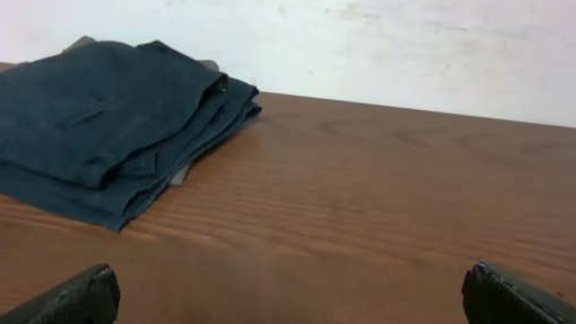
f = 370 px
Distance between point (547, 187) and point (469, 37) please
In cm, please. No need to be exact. Best guess: 25 centimeters.
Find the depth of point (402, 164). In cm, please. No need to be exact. Estimated at 47 centimeters.
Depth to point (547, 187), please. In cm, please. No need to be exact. Roughly 46 centimeters.
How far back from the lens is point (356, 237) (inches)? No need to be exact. Close to 14 inches.
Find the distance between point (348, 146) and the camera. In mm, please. That's 491 millimeters.
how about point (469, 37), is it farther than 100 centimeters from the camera No.
